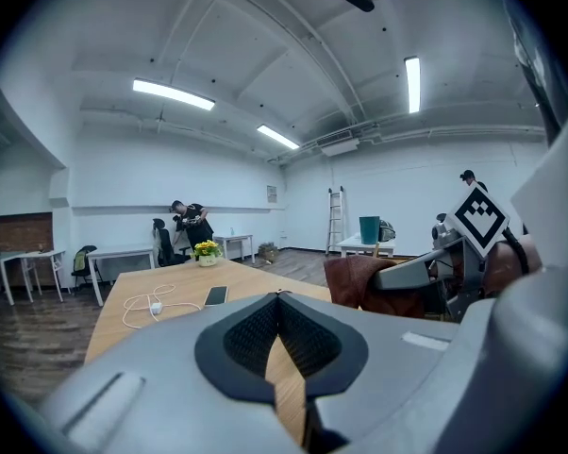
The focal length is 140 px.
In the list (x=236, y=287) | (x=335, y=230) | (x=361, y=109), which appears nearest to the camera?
(x=236, y=287)

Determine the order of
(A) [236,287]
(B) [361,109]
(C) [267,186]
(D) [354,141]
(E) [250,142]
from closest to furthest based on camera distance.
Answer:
(A) [236,287] → (B) [361,109] → (D) [354,141] → (E) [250,142] → (C) [267,186]

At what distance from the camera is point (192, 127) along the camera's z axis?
217.5 cm

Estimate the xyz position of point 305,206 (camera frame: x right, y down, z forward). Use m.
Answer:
(0.672, -0.656, 4.444)

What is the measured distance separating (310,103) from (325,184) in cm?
218.7

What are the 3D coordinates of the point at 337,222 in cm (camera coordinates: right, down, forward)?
(147.3, -12.8, 382.0)

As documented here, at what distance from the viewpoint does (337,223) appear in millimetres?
3823

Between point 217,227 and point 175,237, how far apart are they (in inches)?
40.25

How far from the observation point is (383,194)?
307.7 centimetres

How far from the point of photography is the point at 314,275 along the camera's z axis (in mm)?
2536

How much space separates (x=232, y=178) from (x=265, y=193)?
1.18m

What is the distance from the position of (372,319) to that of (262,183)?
174.13 inches

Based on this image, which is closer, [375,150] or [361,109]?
[361,109]

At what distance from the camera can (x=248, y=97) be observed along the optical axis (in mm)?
2093

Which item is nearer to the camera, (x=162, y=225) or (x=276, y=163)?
(x=162, y=225)

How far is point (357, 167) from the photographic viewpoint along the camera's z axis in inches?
134.52

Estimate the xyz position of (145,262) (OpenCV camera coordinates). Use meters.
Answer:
(-2.593, 0.697, 1.978)

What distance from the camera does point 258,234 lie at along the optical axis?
4152mm

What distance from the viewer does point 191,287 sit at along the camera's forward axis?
0.57m

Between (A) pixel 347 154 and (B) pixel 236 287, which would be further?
(A) pixel 347 154

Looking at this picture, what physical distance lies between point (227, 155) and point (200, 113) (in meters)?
1.27

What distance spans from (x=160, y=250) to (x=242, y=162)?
2.96 m

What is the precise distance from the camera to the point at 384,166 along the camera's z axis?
2988 mm
